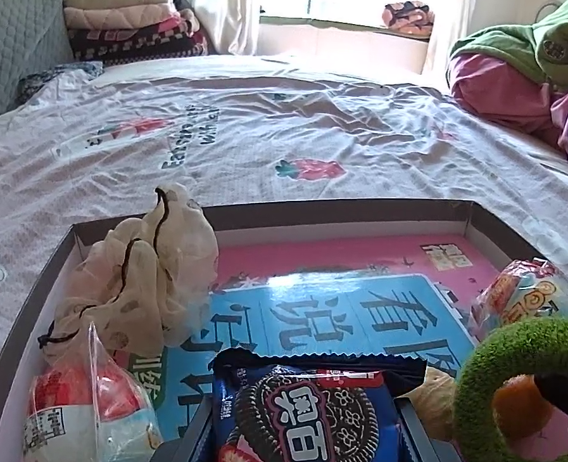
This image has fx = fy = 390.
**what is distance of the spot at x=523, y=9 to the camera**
Close to 97.1 inches.

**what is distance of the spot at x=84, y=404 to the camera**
Close to 3.6 inches.

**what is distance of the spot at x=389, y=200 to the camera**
Close to 11.1 inches.

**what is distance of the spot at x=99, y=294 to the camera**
Close to 6.7 inches.

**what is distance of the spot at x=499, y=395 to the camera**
Close to 4.9 inches.

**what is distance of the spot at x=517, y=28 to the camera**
Close to 31.8 inches.

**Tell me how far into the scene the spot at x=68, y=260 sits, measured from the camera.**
It's about 8.8 inches away.

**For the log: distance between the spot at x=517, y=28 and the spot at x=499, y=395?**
Close to 41.9 inches.

